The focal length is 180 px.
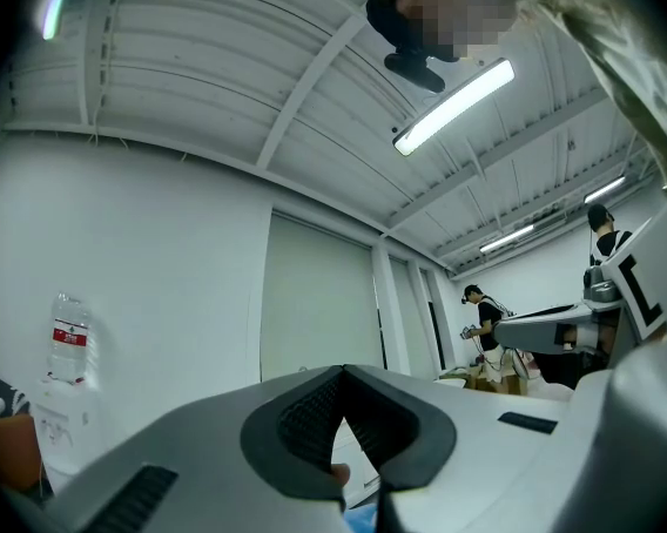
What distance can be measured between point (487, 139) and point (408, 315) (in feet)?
8.53

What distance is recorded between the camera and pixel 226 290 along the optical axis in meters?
1.10

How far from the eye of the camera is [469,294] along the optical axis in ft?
6.16

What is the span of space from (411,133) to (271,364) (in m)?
2.05

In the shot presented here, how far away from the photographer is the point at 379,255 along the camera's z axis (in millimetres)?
2511

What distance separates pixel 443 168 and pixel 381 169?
0.78 metres

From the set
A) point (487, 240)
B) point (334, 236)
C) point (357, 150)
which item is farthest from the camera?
point (487, 240)

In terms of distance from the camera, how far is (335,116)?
1274mm

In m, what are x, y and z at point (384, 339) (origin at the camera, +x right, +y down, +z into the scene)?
(0.644, 0.934, 2.075)

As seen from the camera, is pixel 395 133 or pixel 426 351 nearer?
pixel 395 133

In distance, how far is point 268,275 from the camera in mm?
1487

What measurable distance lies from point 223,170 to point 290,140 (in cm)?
68.3

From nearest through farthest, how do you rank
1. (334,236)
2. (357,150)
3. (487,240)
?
(357,150), (334,236), (487,240)

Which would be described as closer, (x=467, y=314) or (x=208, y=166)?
(x=208, y=166)

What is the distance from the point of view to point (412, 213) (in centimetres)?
223.7

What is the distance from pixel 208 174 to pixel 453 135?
239.1 centimetres

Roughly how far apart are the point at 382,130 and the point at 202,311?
202.9cm

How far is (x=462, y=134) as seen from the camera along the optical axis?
117.6 cm

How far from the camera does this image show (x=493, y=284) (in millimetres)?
3290

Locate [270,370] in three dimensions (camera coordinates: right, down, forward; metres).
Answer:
(-0.474, 0.759, 1.153)

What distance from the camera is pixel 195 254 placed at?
3.480ft

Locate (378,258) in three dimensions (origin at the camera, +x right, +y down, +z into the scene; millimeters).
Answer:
(653, -115, 2509)

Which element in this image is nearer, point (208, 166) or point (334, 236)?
point (208, 166)
